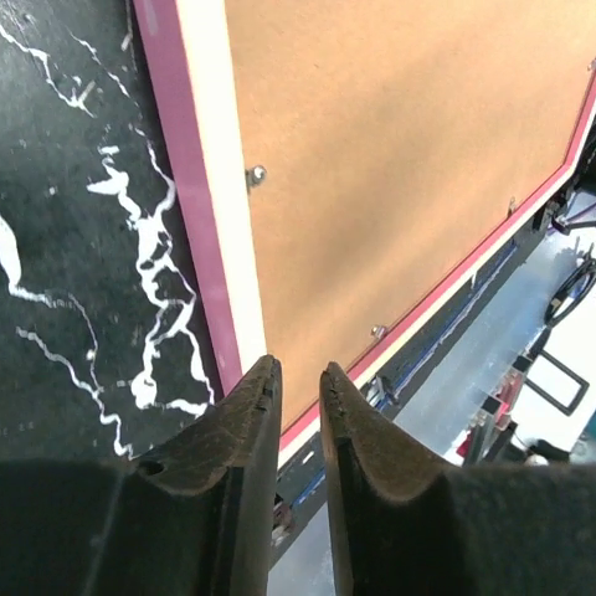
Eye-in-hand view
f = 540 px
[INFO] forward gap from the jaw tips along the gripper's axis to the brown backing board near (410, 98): 6.1 inches
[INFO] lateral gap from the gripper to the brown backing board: right 2.0 inches
